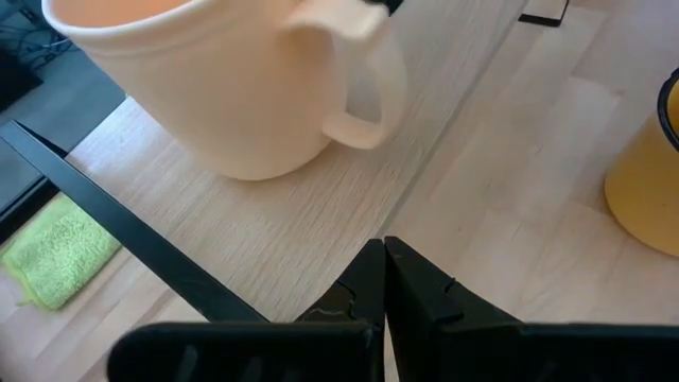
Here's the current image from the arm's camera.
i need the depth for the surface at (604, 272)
249 millimeters.
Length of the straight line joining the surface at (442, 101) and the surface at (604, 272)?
207 millimeters.
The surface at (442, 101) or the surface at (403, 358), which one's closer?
The surface at (403, 358).
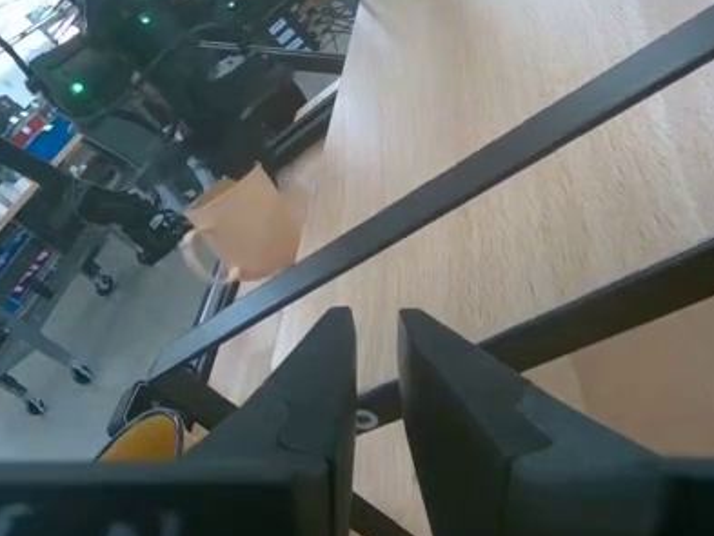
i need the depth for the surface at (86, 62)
509 millimeters.
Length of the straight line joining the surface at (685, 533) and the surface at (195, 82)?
570 millimeters.
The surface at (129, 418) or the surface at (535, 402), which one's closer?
The surface at (535, 402).
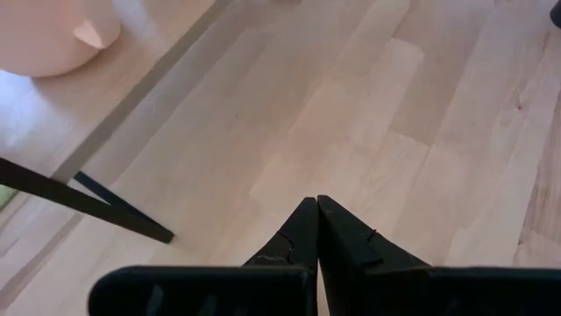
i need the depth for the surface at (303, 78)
351 millimeters.
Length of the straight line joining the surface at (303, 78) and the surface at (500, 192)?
239 millimeters.
